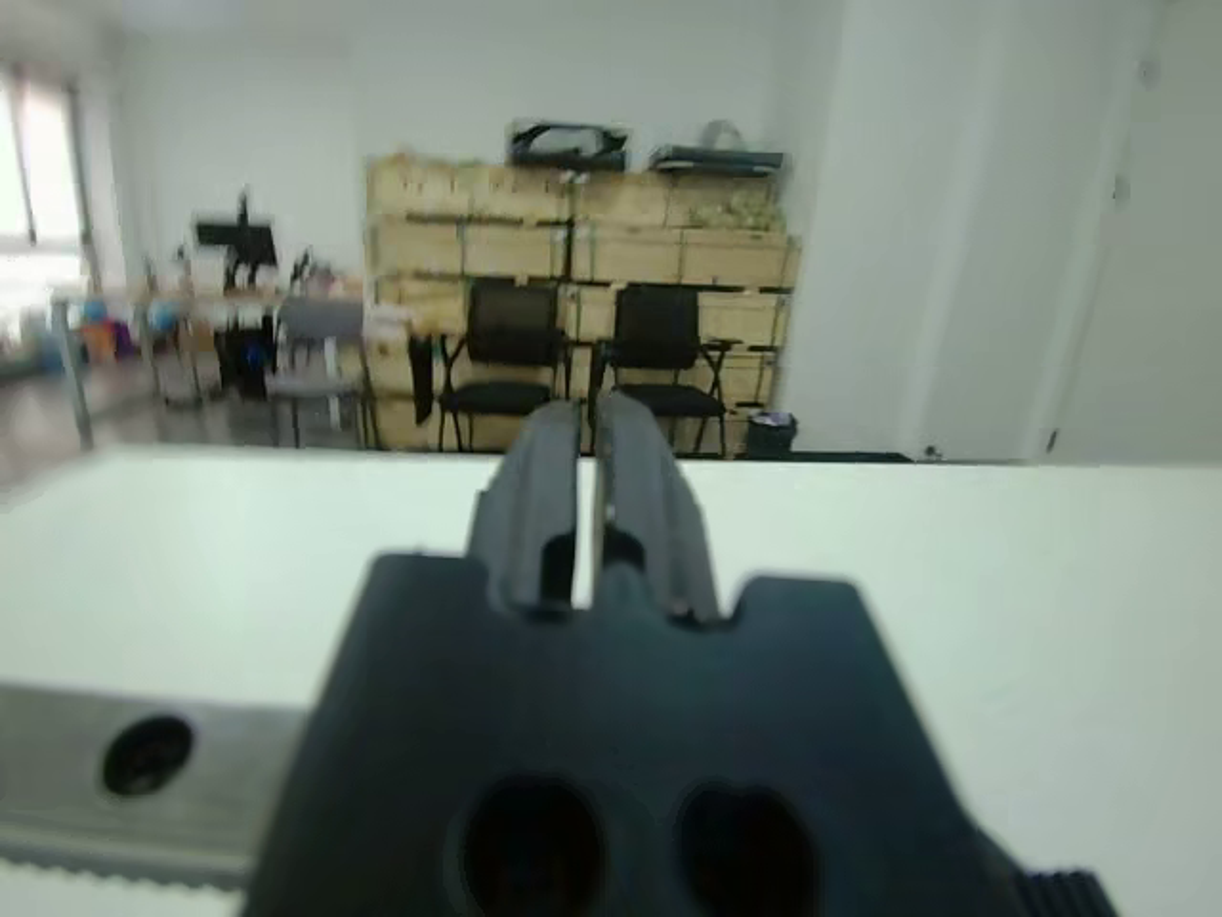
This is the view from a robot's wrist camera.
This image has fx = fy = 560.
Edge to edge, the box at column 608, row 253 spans 0.25 metres.
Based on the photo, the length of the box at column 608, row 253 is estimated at 0.53 metres.
